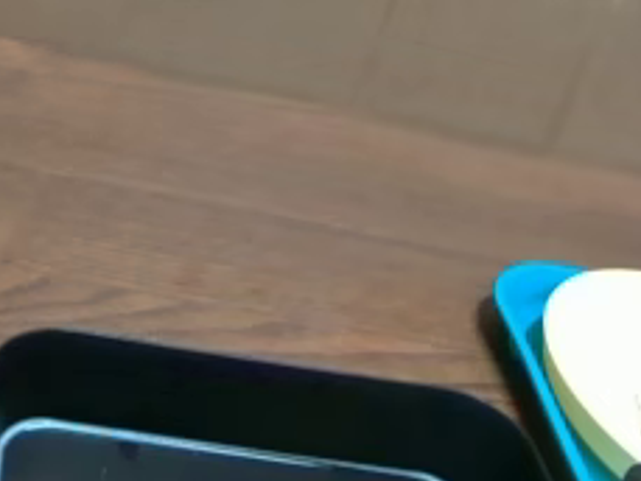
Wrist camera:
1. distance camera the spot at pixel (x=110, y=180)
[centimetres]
46 centimetres
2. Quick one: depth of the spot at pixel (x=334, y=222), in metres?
0.50 metres
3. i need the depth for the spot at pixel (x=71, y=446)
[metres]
0.31 metres
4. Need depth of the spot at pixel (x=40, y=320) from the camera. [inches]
14 inches
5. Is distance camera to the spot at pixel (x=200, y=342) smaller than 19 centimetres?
No
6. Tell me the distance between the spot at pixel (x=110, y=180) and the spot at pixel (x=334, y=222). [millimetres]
124 millimetres
